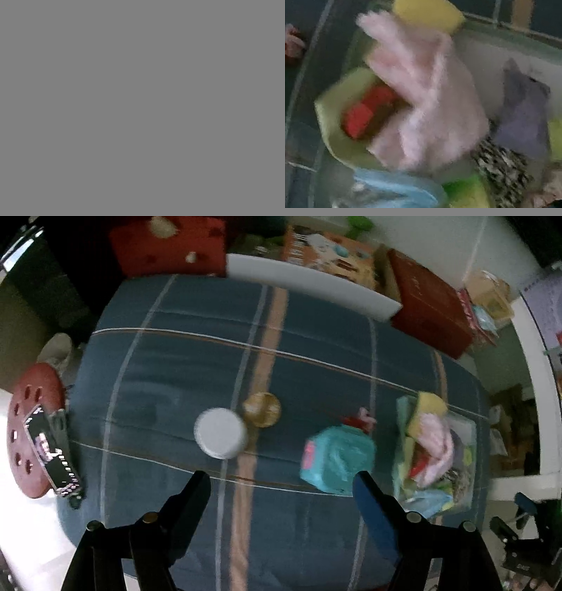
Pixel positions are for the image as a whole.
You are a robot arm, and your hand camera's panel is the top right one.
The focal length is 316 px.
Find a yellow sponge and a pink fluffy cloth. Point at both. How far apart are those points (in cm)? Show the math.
Yellow sponge: at (425, 9), depth ~ 29.6 cm
Pink fluffy cloth: at (428, 91), depth ~ 26.6 cm
Offset across the image ~ 8.2 cm
Depth offset = 29.6 - 26.6 = 3.0 cm
Straight-line distance = sqrt(offset across the image**2 + depth offset**2) = sqrt(8.2**2 + 3.0**2) = 8.7 cm
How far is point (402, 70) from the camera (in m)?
0.284
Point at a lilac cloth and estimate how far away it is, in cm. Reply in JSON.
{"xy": [523, 108], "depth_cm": 29.7}
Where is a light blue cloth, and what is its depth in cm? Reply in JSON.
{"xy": [387, 204], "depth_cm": 24.7}
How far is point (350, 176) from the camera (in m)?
0.309
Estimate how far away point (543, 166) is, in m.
0.319
